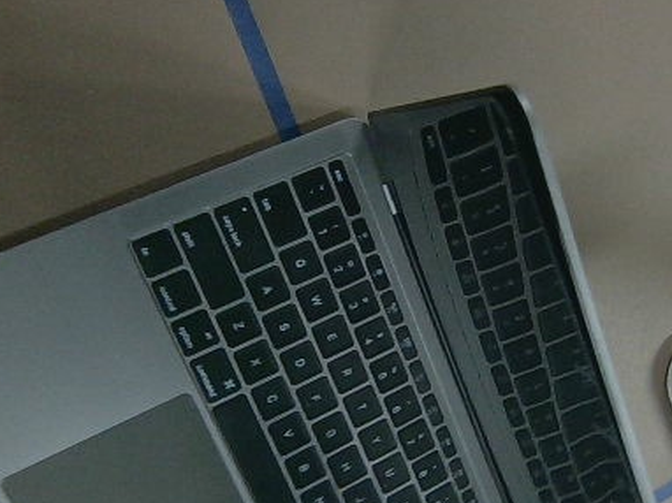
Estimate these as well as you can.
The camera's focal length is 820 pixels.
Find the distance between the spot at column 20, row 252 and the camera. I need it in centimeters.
35.3 cm.
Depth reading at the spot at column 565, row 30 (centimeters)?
42.2 cm.
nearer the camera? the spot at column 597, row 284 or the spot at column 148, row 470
The spot at column 148, row 470.
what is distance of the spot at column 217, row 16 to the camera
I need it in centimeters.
37.2 cm.
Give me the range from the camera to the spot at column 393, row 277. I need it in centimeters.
40.2 cm.
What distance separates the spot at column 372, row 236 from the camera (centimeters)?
39.7 cm.
